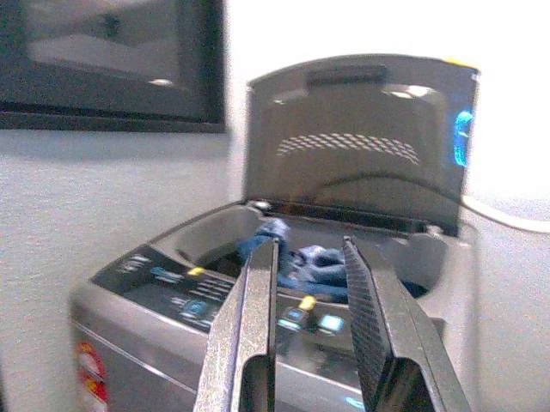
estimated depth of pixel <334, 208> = 715 mm.
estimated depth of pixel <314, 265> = 570 mm.
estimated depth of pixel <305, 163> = 736 mm.
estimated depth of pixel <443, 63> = 594 mm.
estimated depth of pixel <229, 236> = 716 mm.
